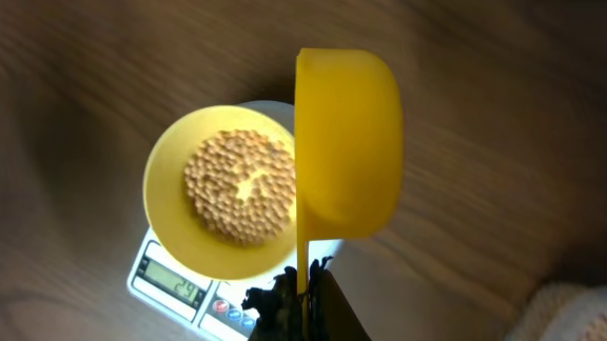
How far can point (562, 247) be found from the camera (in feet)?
0.948

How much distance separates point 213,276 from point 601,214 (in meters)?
0.314

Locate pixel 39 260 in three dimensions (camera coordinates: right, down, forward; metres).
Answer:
(-0.266, 0.091, 0.333)

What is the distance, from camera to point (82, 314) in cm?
33.3

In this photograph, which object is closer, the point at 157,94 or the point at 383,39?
the point at 383,39

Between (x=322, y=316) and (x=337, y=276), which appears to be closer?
(x=322, y=316)

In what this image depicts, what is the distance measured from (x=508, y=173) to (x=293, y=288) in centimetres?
26.9

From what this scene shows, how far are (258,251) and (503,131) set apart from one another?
8.78 inches

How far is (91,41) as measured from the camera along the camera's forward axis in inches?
12.38

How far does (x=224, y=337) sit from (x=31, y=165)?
253 mm

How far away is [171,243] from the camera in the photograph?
9.34 inches

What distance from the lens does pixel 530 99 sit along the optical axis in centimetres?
28.4

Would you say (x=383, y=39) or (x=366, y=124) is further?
(x=383, y=39)

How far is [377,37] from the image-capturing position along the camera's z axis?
292mm

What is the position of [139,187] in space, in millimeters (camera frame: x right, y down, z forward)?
(-155, 17, 319)

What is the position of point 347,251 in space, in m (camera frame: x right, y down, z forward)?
(0.039, 0.072, 0.305)

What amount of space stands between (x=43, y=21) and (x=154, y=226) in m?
0.245

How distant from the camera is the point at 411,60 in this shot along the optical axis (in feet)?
0.953

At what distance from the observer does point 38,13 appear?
1.041 ft

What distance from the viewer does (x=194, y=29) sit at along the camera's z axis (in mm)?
305

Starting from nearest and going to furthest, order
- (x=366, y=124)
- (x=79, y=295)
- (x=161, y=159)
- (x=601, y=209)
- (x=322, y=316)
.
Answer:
(x=322, y=316) → (x=366, y=124) → (x=161, y=159) → (x=601, y=209) → (x=79, y=295)

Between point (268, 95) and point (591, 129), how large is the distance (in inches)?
10.56

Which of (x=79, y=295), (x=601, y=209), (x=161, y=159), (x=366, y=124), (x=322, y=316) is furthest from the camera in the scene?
(x=79, y=295)
